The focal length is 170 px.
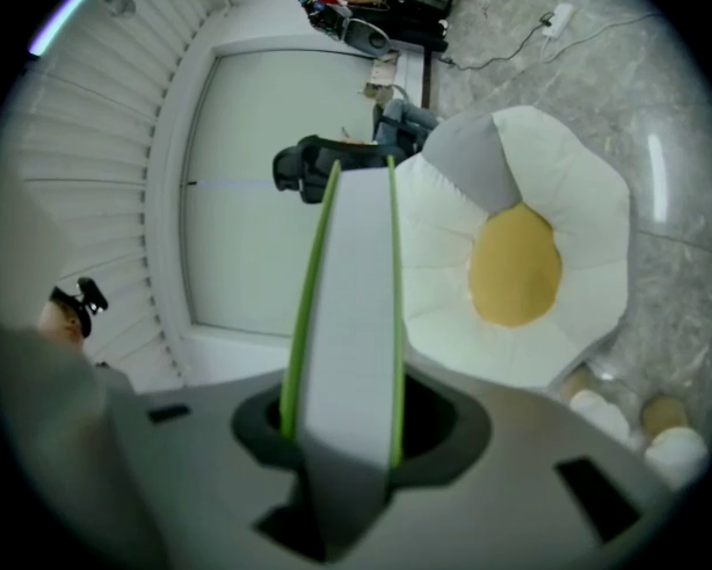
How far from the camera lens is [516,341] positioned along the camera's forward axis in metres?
0.372

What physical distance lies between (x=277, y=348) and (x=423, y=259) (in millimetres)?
1882

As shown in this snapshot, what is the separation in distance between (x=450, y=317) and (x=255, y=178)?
1.991 meters

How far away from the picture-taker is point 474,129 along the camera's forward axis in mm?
302

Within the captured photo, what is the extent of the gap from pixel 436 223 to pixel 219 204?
80.88 inches

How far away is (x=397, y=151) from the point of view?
0.764m

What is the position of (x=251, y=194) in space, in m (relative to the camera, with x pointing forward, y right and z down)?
(1.492, -1.068, -0.904)

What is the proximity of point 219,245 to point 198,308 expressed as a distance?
3.031 ft

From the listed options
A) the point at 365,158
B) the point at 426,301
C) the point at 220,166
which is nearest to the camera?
the point at 426,301

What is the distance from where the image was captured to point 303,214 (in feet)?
5.307

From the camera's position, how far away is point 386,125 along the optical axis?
2.581 ft

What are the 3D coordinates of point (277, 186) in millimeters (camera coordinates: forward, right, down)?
(912, -474, -588)

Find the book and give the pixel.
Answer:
[347, 296]

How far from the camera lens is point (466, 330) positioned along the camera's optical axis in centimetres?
51.5

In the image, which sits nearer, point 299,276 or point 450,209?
point 450,209

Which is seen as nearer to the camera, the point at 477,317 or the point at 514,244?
the point at 514,244

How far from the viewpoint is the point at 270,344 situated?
188.7 cm

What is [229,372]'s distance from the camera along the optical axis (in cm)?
194.8
